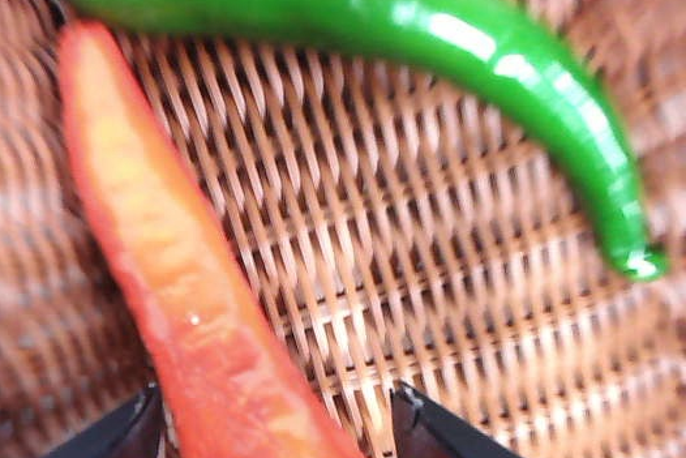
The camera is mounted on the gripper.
**How far off are the gripper fingertips from the carrot at x=202, y=362?**
2.0 cm

